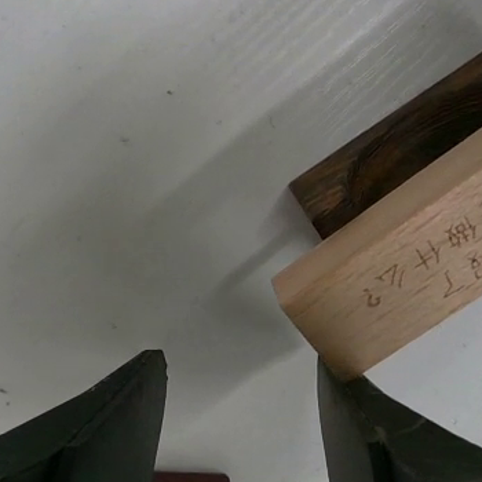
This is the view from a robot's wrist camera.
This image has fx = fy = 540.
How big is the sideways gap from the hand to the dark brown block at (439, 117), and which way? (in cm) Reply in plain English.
Seen from the wrist camera, the dark brown block at (439, 117) is offset from the fingertips by 4.6cm right.

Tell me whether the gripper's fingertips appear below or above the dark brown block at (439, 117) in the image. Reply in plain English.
The gripper's fingertips appear below the dark brown block at (439, 117) in the image.

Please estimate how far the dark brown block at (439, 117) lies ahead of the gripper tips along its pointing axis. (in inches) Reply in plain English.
The approach-axis offset between the TCP and the dark brown block at (439, 117) is 1.0in.

